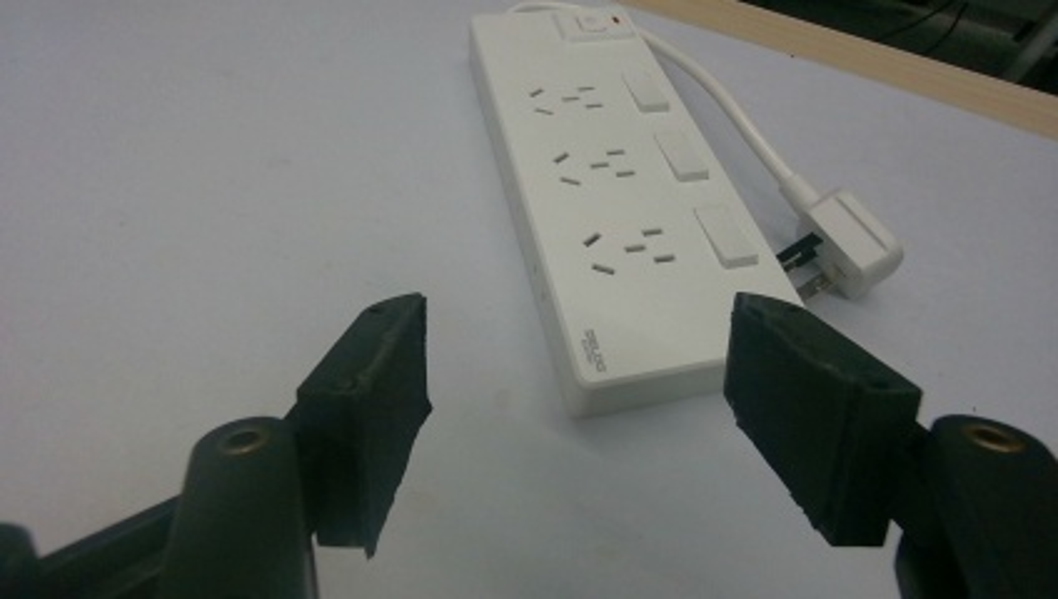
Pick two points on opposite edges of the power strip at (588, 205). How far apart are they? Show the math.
Physical span ≈ 8.7 cm
Opposite edges: (517, 227), (721, 167)
Apparent span = sqrt((721 - 517)^2 + (227 - 167)^2) = 213 px
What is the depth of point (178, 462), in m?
0.168
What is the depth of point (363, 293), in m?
0.209
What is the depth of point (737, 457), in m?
0.180
